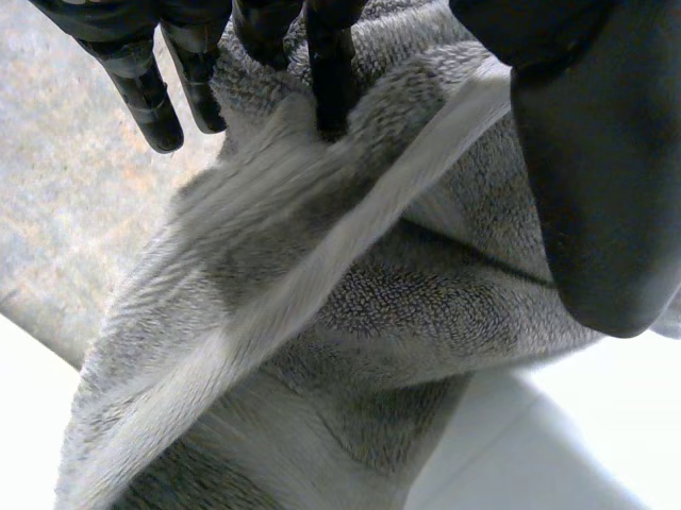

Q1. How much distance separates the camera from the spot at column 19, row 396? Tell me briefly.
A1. Somewhere near 19.4 in.

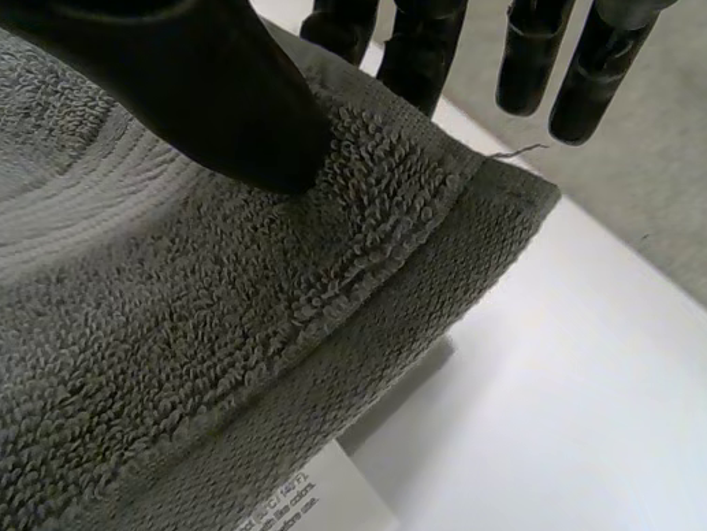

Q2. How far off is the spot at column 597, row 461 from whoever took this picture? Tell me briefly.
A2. The camera is 13.0 in from the spot at column 597, row 461.

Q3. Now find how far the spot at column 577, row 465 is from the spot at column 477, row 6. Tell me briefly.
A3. Around 18.9 in.

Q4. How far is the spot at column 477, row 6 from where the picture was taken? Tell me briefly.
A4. Close to 22.9 in.

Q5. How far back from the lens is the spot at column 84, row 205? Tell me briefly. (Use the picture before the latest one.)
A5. About 22.5 in from the camera.

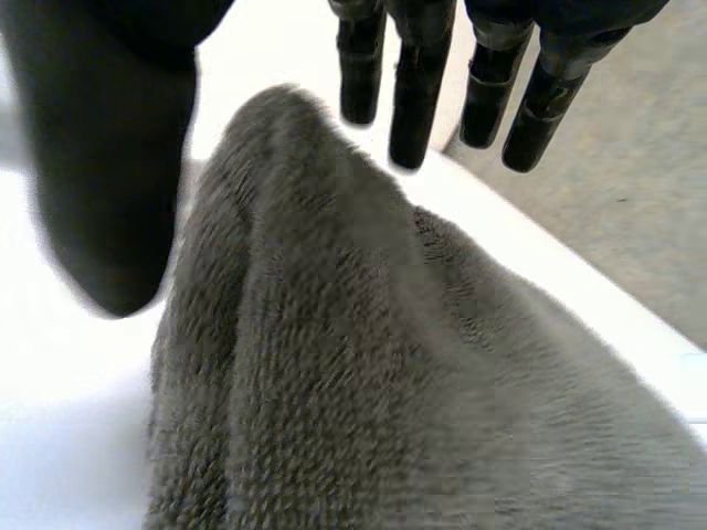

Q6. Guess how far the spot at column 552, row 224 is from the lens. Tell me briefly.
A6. 27.9 in or so.

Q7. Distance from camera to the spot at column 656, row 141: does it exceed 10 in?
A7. yep

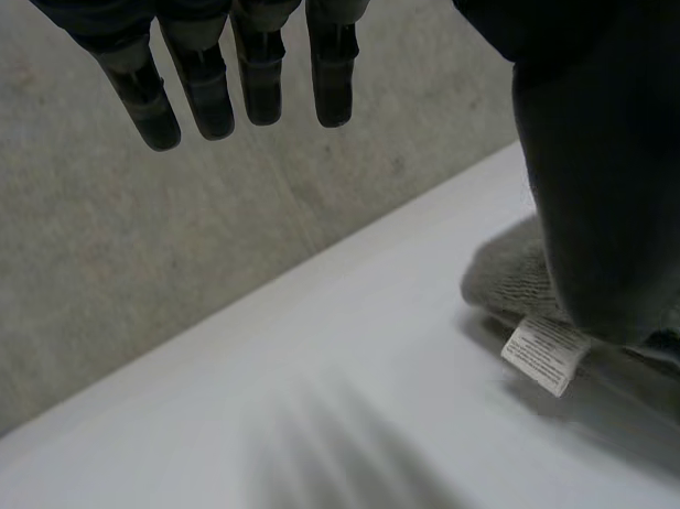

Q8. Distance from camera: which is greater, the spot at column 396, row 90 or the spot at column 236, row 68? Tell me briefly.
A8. The spot at column 396, row 90 is farther.

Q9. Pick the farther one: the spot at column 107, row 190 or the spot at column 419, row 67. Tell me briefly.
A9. The spot at column 419, row 67 is further away.

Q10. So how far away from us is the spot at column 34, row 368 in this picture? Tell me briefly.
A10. Its depth is about 24.1 in.

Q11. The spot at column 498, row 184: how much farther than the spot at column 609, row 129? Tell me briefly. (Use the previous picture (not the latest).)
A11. Roughly 5.8 in farther from the camera.

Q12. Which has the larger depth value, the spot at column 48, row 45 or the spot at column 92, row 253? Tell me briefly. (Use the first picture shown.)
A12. The spot at column 92, row 253 lies farther out.

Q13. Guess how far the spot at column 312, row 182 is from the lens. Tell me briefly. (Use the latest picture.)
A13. 28.8 in.

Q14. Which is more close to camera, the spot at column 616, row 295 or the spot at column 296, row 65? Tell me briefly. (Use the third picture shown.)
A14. The spot at column 616, row 295 is nearer the lens.

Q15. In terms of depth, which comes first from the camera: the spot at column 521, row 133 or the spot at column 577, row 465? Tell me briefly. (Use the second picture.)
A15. Looks like the spot at column 577, row 465.

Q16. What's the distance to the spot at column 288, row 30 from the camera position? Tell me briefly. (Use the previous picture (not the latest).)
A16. 25.4 in, roughly.

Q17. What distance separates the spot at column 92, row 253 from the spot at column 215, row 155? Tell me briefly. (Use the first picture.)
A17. My estimate is 8.8 in.

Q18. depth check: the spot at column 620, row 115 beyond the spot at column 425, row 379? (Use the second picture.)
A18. yep

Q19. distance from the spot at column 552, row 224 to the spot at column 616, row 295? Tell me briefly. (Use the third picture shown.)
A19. Roughly 6.3 in.

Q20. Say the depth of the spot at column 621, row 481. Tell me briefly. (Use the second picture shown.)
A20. The spot at column 621, row 481 sits about 12.9 in away.

